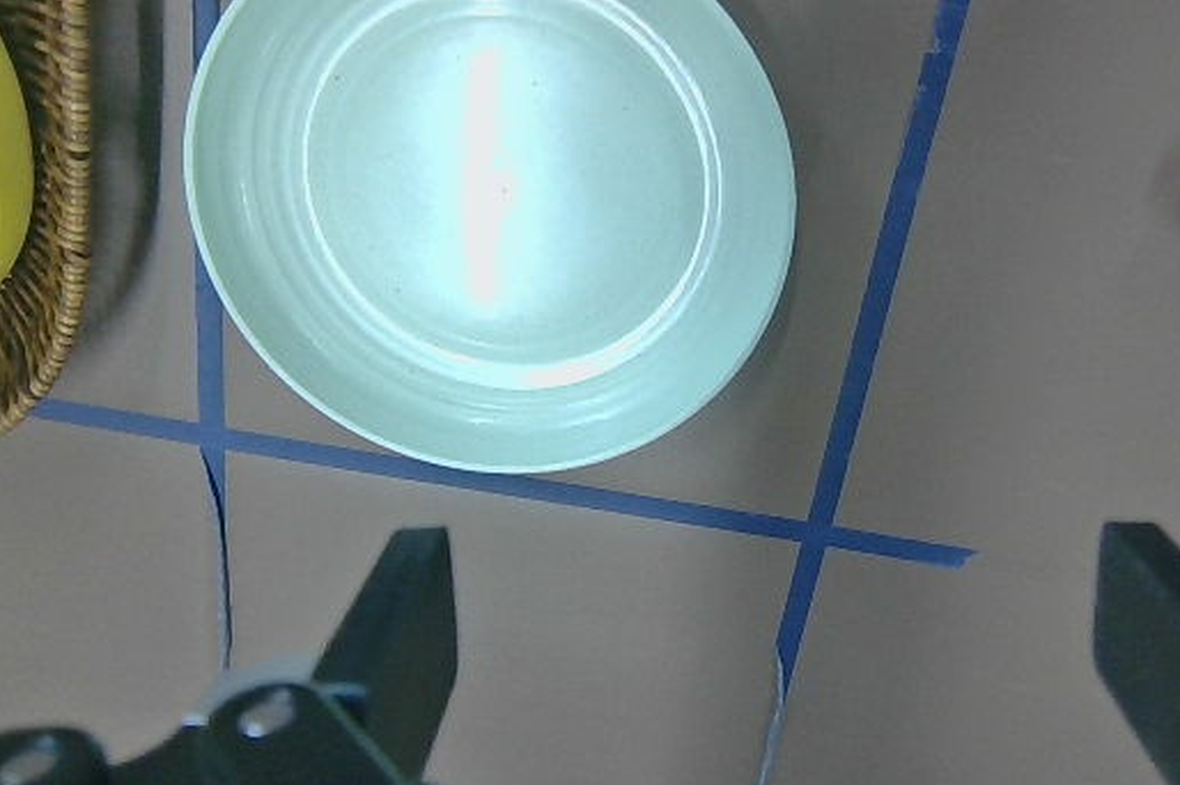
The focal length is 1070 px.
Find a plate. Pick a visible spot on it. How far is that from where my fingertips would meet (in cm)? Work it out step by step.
Where the fingertips would meet: at (772, 551), depth ≈ 15.9 cm
Plate: at (490, 182), depth ≈ 36.6 cm
Forward = object depth - fingertip depth = 36.6 - 15.9 = 20.7 cm
Right of the fingertips ≈ -8.1 cm
Down from the fingertips ≈ -7.6 cm
Distance = √(forward² + right² + down²) = √(20.7² + (-8.1)² + (-7.6)²) = 23.5 cm
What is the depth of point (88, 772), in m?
0.093
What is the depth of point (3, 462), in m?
0.426
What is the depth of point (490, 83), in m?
0.353
